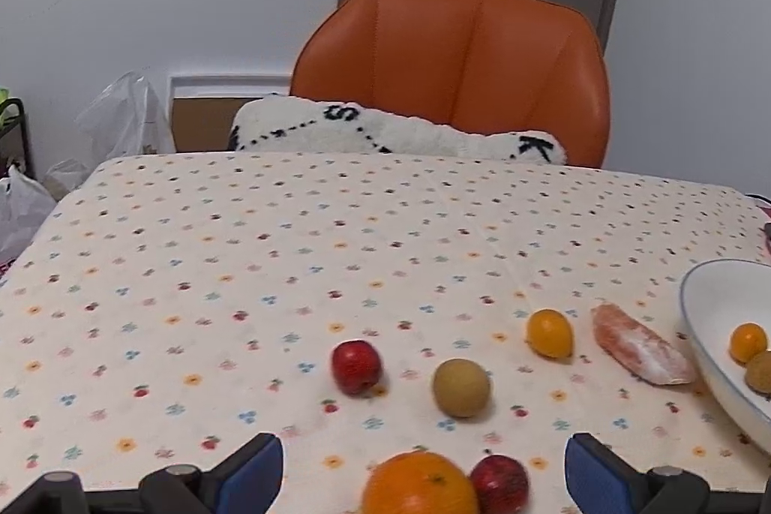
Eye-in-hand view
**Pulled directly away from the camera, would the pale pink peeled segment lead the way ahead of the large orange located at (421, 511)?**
Yes.

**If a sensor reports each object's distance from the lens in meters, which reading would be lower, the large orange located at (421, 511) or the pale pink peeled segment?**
The large orange.

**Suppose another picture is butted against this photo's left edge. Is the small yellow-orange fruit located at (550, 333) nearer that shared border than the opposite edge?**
No.

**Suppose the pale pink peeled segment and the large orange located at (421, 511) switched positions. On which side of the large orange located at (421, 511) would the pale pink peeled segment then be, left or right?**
Left.

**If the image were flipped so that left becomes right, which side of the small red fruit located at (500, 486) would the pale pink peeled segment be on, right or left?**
Left.

